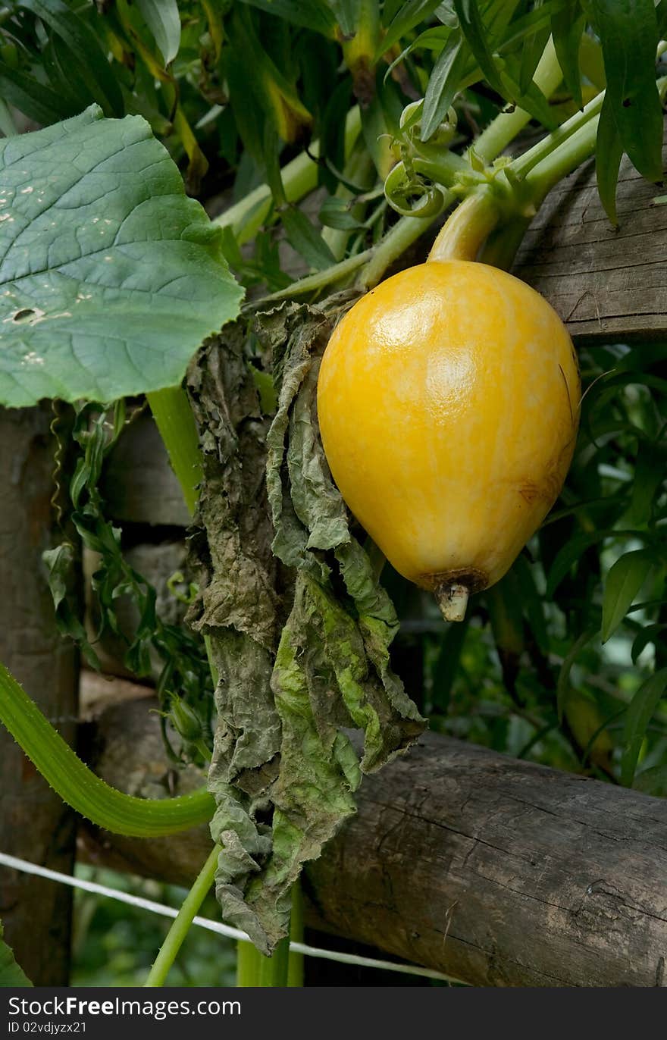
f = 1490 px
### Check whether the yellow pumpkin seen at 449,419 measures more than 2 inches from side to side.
yes

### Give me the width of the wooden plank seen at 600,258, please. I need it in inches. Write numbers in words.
three inches

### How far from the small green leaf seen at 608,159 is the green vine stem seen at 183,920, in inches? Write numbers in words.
seventeen inches

